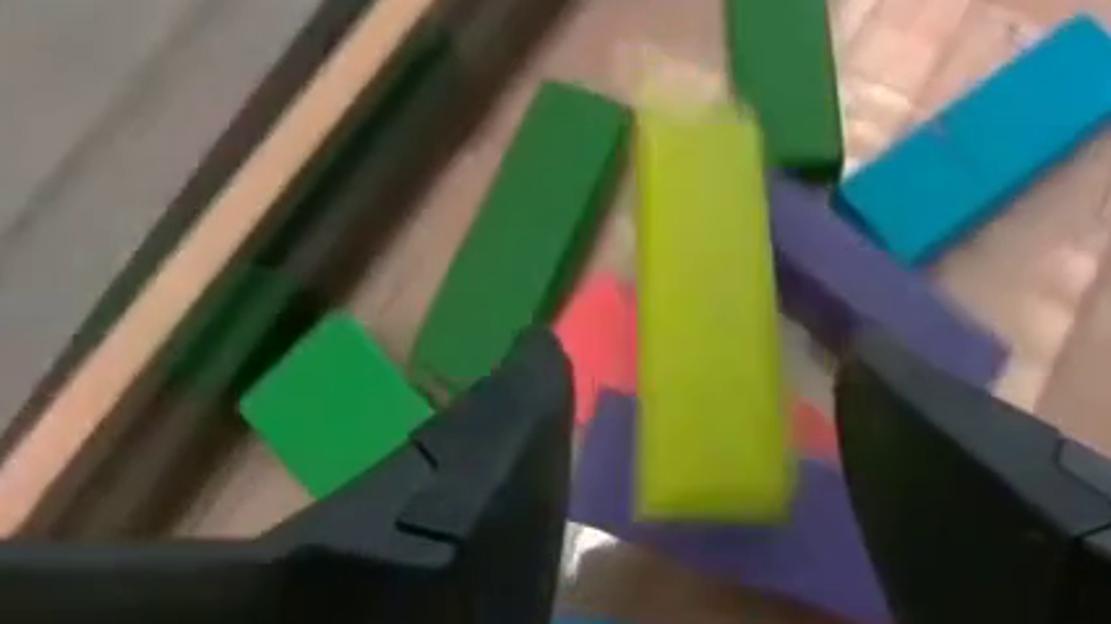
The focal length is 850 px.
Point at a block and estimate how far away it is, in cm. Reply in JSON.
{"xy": [984, 150], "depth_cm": 18.8}
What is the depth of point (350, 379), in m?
0.182
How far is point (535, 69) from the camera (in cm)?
22.5
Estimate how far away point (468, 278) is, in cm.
18.9
